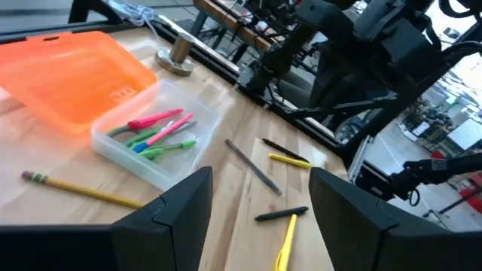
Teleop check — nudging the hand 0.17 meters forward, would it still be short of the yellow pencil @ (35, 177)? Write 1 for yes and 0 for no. 0
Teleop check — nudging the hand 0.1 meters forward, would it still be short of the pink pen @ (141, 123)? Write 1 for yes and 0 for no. 1
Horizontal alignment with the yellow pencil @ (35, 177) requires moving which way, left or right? Left, that's it.
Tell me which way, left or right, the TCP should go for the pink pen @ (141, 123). Left.
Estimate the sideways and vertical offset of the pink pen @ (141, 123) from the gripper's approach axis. Shift 0.161 meters left and 0.049 meters down.
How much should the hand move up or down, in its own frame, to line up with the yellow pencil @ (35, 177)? The gripper should go 0.065 meters down.
